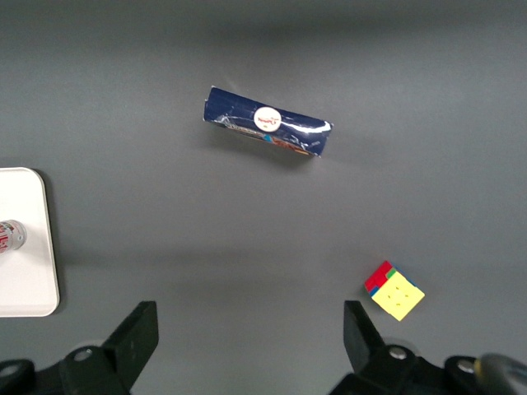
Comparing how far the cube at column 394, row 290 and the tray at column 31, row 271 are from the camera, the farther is the tray.
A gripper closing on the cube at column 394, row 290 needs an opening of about 73mm.
